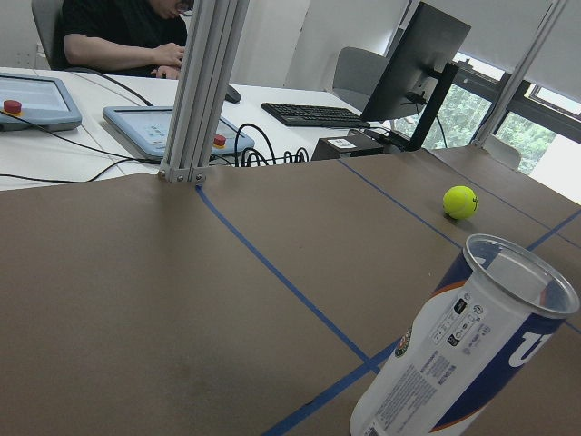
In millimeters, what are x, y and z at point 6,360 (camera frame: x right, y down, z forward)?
(-225, 111, 333)

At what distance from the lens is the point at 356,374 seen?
0.438 m

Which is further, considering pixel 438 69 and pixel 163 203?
pixel 438 69

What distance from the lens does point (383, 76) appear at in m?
1.085

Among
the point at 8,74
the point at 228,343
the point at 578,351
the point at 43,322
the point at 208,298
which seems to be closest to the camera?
the point at 43,322

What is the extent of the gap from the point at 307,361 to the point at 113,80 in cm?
101.6

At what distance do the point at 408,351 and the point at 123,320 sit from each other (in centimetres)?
26.2

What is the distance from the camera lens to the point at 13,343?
0.346 meters

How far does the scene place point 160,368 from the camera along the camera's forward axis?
37.2 centimetres

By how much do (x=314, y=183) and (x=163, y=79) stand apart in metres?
0.760

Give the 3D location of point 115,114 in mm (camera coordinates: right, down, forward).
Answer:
(-382, -230, 921)

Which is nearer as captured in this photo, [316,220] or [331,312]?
[331,312]

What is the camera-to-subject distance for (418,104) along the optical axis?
1.346 m

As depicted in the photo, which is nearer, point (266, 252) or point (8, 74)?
point (266, 252)

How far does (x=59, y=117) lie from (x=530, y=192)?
1229 millimetres

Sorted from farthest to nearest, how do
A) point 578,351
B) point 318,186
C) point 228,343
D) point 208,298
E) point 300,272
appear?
1. point 318,186
2. point 578,351
3. point 300,272
4. point 208,298
5. point 228,343

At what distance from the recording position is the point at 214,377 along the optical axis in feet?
1.253

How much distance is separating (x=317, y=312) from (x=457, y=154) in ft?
3.216

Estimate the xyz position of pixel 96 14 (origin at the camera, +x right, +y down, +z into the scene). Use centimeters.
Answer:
(-63.0, -67.1, 136.8)

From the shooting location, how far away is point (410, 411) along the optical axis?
30.5 cm

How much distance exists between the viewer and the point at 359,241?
2.192 feet

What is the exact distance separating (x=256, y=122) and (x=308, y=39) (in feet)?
4.461

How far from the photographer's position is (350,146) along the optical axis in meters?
1.144
